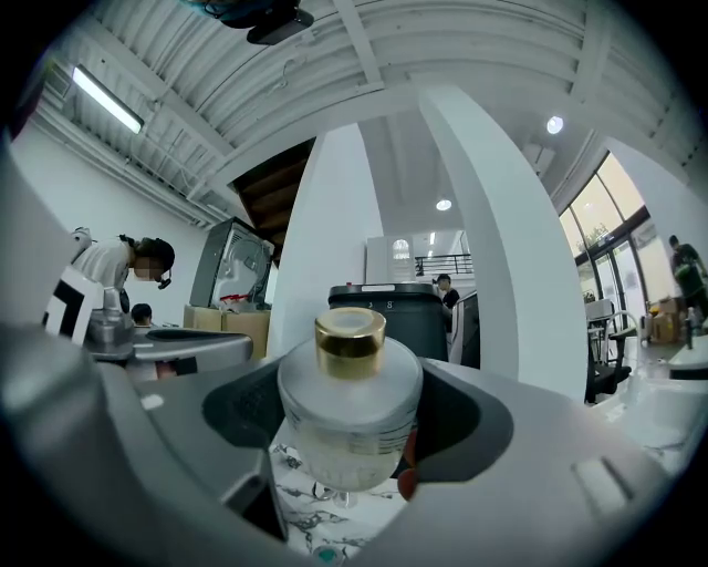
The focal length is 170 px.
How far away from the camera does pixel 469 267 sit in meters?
4.39

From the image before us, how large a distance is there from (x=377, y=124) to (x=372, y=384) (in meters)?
4.94

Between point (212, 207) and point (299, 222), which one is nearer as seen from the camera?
point (299, 222)

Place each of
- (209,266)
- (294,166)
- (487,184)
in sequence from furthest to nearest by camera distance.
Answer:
1. (294,166)
2. (209,266)
3. (487,184)

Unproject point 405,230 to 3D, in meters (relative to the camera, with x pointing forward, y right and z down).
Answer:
(5.848, 1.854, -1.768)

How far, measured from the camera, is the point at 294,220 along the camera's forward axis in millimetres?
871

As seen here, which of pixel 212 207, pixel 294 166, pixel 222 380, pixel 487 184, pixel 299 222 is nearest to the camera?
pixel 222 380

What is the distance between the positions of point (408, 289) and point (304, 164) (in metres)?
1.64

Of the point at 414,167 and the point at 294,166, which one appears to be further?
the point at 414,167

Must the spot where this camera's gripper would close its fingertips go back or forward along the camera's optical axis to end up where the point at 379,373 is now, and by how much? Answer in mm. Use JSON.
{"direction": "back", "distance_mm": 23}

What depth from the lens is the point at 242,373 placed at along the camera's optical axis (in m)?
0.07

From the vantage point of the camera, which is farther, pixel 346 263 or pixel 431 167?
pixel 431 167

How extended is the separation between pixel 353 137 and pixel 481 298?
2337 millimetres

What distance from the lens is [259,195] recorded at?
73.69 inches

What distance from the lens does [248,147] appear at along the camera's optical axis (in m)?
1.19

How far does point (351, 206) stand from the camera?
1.57 metres

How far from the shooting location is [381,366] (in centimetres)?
8.6

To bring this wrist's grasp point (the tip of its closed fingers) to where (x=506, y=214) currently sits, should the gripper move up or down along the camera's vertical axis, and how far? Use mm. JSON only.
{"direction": "up", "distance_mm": 209}

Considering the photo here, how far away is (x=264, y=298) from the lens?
1582 mm

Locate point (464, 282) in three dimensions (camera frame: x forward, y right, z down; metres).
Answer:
(4.170, 3.030, 0.097)

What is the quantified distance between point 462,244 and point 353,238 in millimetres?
4802

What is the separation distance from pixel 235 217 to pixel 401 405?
1.75 metres

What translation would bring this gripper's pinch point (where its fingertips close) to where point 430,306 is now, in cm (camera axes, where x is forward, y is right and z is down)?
(52.1, 31.0, 5.3)

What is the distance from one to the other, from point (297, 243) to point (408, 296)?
1.934 feet

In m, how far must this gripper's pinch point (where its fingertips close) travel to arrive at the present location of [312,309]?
0.84

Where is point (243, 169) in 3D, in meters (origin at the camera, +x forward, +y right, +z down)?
(1.420, -1.184, -1.173)

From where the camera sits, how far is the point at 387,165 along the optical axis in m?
4.11
